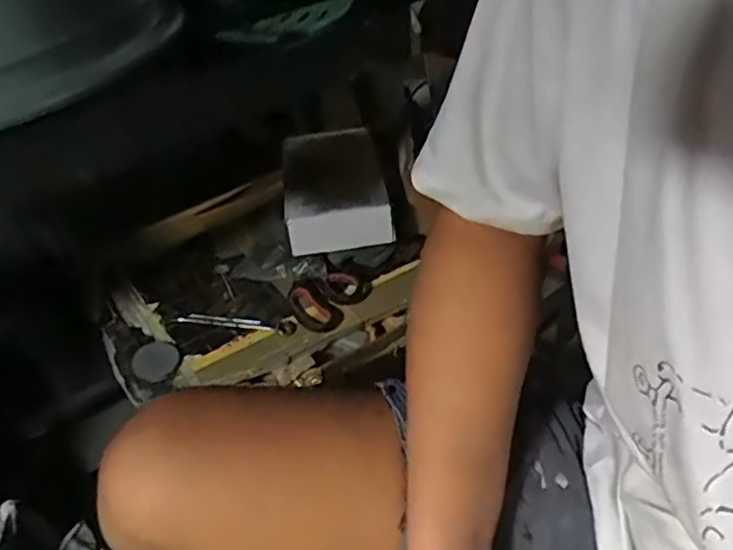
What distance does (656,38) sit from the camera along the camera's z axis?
232 millimetres

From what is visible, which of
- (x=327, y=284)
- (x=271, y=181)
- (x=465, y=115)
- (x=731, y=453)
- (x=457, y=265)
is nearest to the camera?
(x=731, y=453)

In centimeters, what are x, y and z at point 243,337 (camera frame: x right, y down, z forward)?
(-13.8, 7.0, 70.4)

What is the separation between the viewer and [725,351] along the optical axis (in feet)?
0.812

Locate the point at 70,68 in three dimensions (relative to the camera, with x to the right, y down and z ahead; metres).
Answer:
(-0.221, -0.154, 0.469)

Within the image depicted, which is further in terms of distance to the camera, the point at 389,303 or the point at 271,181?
the point at 271,181

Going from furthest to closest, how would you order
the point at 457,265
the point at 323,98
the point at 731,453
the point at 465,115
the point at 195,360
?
the point at 323,98 > the point at 195,360 > the point at 457,265 > the point at 465,115 > the point at 731,453

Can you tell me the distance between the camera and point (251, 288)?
0.761 metres

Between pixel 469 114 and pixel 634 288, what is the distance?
140mm

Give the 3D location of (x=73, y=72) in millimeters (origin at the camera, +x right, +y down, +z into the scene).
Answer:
(-220, -152, 472)

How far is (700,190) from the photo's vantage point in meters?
0.227

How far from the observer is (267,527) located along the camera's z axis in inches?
14.92

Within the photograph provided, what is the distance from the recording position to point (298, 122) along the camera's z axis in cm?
102.7

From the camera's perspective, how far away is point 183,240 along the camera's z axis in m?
0.832

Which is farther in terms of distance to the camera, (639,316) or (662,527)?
(662,527)

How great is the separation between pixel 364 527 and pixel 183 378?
337 millimetres

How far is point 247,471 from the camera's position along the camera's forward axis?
15.13 inches

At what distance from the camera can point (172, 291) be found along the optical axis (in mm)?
748

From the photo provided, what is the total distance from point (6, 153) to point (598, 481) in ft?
1.440

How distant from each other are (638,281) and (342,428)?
226 mm

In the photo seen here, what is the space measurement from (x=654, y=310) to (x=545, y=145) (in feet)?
0.357

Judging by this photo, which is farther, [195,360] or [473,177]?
[195,360]

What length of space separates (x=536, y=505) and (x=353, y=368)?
12.63 inches
